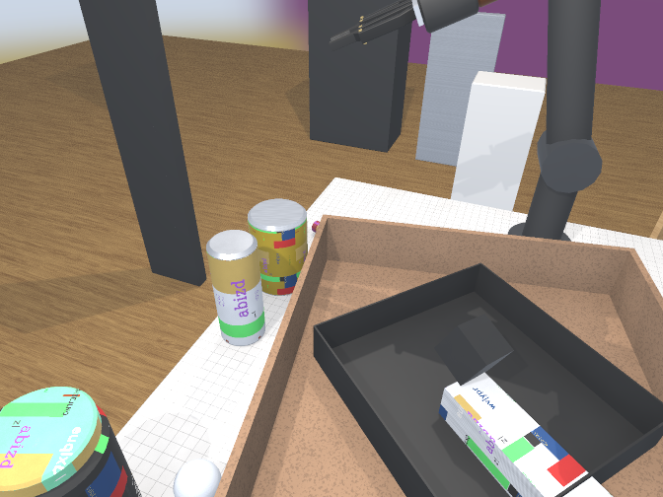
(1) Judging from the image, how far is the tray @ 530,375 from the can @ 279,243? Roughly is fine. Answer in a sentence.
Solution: It's about 0.32m.
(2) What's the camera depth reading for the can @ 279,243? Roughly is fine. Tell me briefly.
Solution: Depth: 0.57m.
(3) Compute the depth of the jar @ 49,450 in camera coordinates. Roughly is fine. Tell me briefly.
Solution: 0.29m, roughly.
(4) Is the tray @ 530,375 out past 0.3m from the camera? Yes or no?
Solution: Yes.
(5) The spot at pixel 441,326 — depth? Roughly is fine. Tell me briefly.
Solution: Roughly 0.57m from the viewpoint.
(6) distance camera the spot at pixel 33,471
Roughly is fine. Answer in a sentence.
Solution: I'd say 0.28m.
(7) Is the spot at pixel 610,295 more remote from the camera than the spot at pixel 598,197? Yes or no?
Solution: No.
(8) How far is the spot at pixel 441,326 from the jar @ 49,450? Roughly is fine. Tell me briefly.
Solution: Somewhere around 0.42m.
